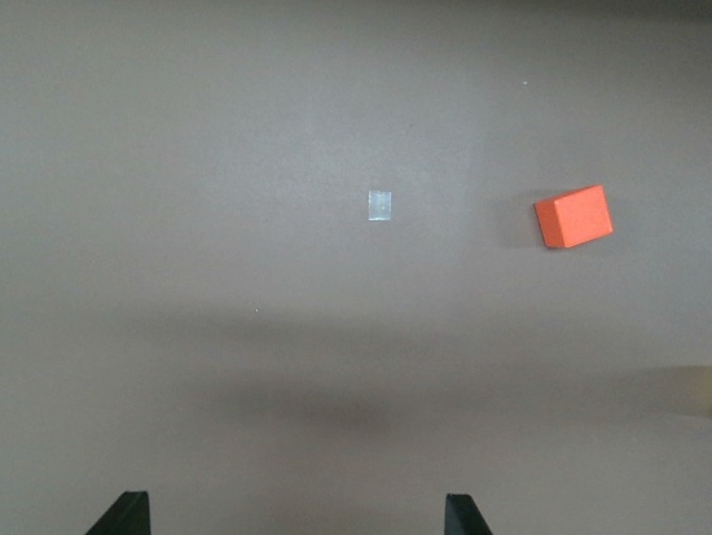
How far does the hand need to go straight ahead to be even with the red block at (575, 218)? around 326 millimetres
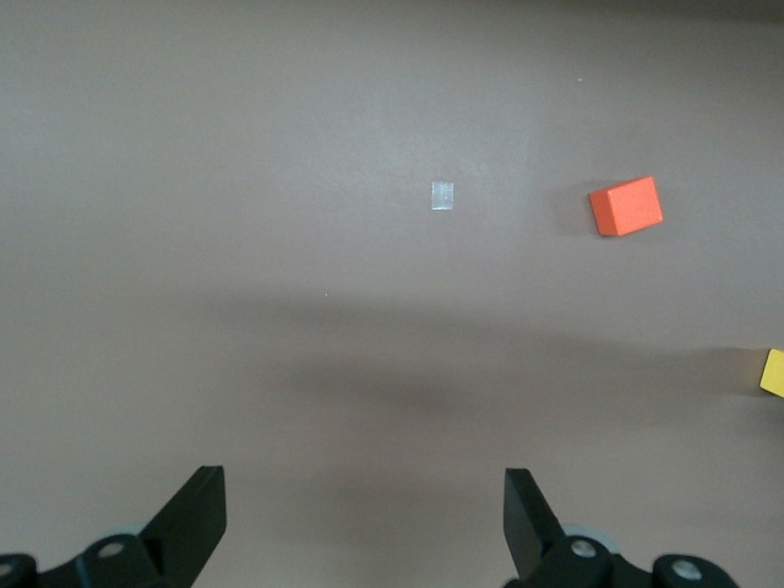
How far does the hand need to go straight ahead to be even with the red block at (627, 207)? around 327 millimetres
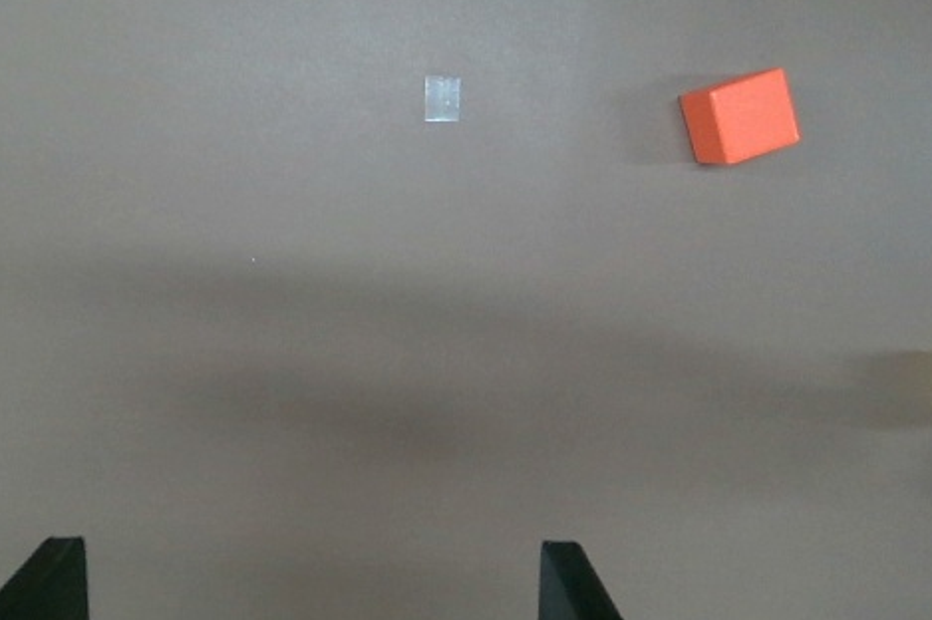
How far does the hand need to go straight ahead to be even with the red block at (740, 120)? around 327 millimetres
